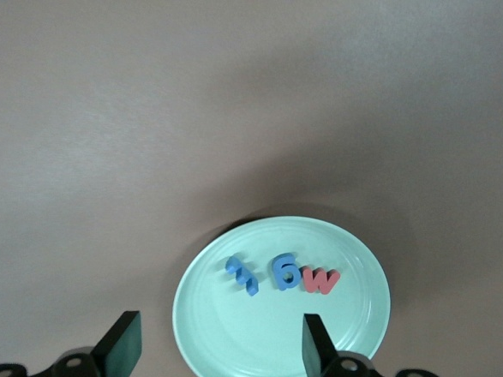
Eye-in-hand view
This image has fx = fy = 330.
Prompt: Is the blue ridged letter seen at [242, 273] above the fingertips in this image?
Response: Yes.

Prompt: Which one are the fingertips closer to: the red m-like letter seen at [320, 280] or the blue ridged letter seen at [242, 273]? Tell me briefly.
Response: The blue ridged letter is the nearer one.

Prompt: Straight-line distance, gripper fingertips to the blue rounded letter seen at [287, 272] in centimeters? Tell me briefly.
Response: About 15 centimetres straight-line.

